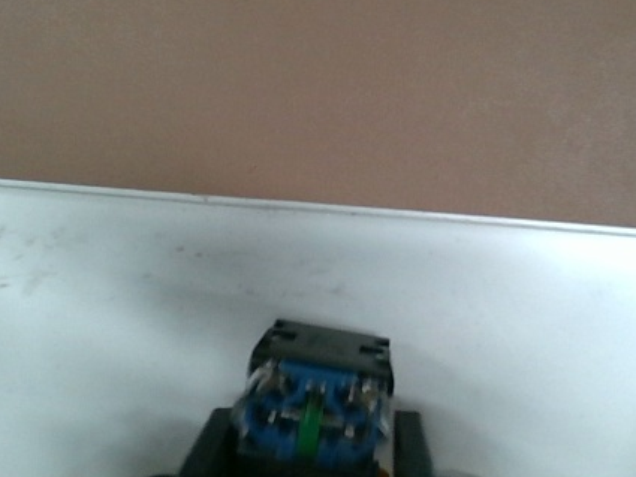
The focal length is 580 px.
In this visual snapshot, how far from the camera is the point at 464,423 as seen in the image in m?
0.171

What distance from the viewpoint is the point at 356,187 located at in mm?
308

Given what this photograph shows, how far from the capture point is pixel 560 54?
0.925 feet

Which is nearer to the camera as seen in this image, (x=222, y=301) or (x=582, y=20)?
(x=222, y=301)

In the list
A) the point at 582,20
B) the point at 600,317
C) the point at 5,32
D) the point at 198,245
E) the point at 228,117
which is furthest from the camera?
the point at 5,32

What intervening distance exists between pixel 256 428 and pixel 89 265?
0.289 ft

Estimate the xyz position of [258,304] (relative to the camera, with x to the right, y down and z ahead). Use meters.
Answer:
(-0.018, 0.020, 0.181)

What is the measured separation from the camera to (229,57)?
316 mm

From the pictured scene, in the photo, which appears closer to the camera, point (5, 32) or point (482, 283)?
point (482, 283)

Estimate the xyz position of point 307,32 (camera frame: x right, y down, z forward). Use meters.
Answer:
(-0.005, -0.110, 0.306)

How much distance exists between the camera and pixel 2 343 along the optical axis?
19.8 centimetres

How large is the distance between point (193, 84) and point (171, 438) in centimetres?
19.9

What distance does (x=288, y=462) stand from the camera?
13.0cm

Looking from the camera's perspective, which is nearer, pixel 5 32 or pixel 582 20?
pixel 582 20

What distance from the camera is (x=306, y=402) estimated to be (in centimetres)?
14.0

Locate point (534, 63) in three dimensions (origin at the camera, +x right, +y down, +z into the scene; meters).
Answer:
(0.110, -0.089, 0.285)

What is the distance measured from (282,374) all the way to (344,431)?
0.86 inches

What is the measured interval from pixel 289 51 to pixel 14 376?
202mm

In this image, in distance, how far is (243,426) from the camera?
0.137 metres

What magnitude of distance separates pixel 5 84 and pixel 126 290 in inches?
8.72

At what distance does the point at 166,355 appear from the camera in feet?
0.621

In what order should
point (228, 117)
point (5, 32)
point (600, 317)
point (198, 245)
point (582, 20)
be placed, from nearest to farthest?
point (600, 317), point (198, 245), point (582, 20), point (228, 117), point (5, 32)

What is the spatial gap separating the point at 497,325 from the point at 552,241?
0.029 m
